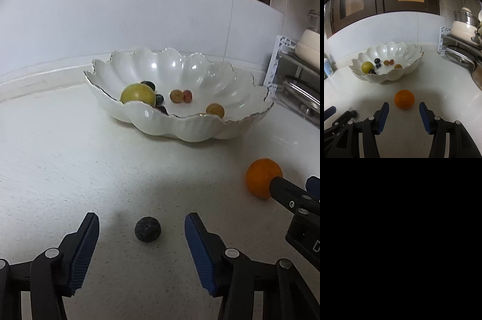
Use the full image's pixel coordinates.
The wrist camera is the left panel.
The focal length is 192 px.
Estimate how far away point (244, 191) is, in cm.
19.1
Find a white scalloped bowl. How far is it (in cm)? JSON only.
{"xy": [237, 130], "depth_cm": 19.7}
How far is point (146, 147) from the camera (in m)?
0.236
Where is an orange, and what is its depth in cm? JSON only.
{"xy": [262, 175], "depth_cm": 17.0}
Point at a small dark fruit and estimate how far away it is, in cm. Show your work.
Position in the image: (148, 229)
Edge pixels: (134, 232), (160, 226)
Size in pixels = √((160 - 134)² + (232 - 226)²) = 27 px
Actual size ≈ 2.2 cm
Distance from the camera = focal length · actual size / size in pixels = 192 · 2.2 / 27 = 15.6 cm
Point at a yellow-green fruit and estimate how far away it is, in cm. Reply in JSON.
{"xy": [138, 93], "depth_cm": 23.3}
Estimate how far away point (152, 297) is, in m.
0.121
